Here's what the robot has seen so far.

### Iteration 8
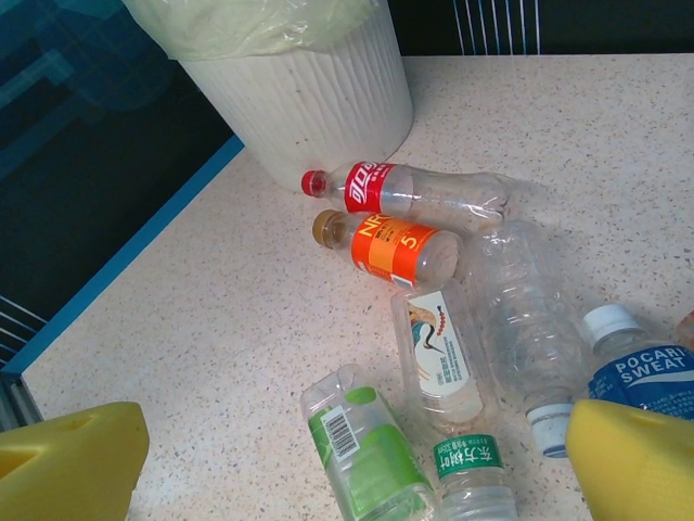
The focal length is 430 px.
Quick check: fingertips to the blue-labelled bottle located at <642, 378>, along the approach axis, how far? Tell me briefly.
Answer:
10.7 cm or so.

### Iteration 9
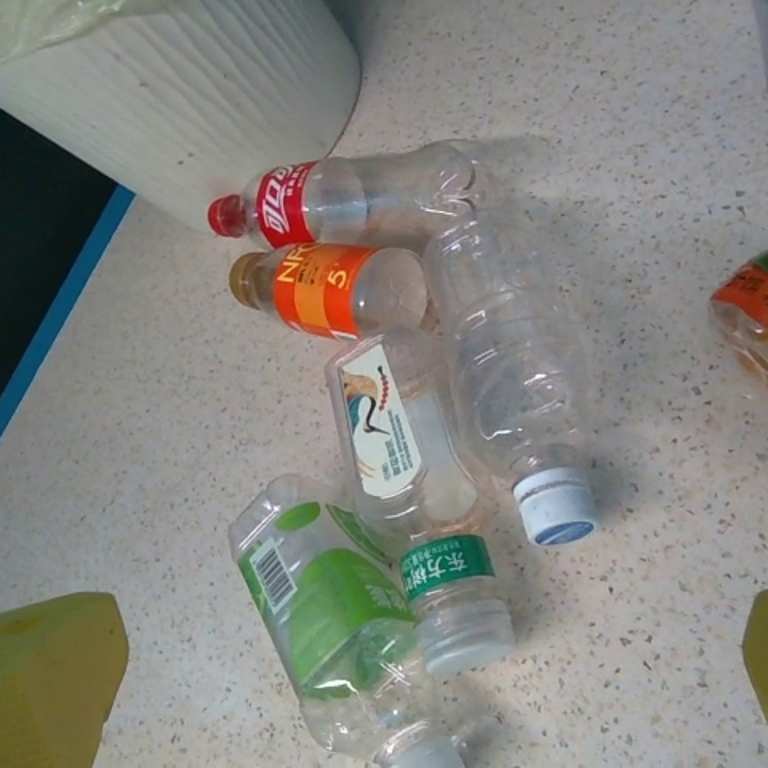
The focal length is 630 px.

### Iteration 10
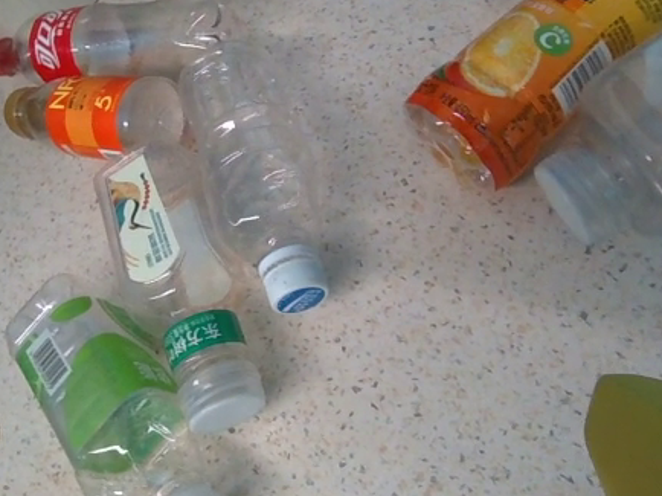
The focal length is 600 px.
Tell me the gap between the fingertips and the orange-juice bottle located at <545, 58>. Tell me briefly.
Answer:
roughly 22.7 cm
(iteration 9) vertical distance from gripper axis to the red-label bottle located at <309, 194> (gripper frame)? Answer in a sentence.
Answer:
That's 0.9 cm up, gripper frame.

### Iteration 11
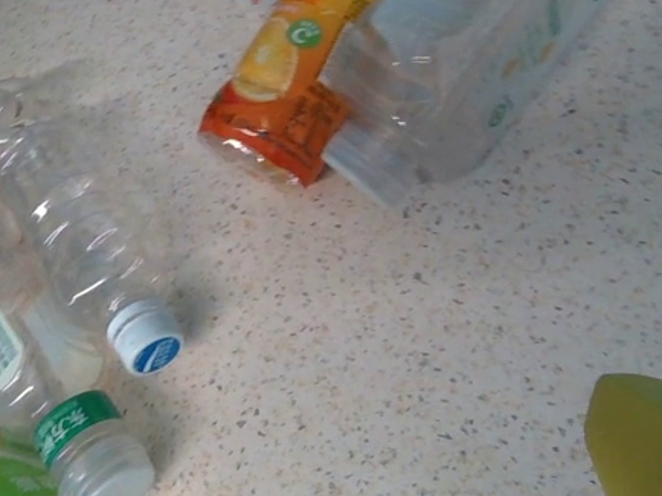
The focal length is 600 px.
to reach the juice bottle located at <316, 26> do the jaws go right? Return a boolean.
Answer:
true

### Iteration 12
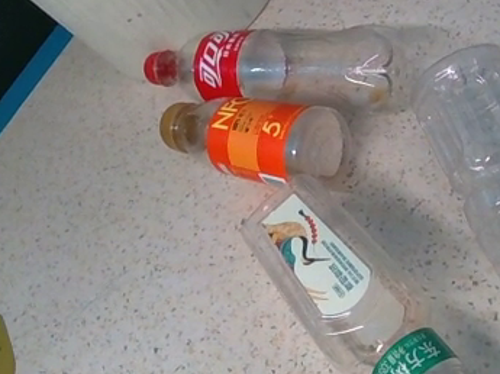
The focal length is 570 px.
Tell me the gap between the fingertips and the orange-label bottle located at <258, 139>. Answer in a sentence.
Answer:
The gap is 27.1 cm.
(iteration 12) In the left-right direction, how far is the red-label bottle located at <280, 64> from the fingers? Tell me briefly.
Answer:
Probably 0.4 cm left.
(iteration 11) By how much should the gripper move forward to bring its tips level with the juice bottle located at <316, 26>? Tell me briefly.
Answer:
21.7 cm in the pointing direction.
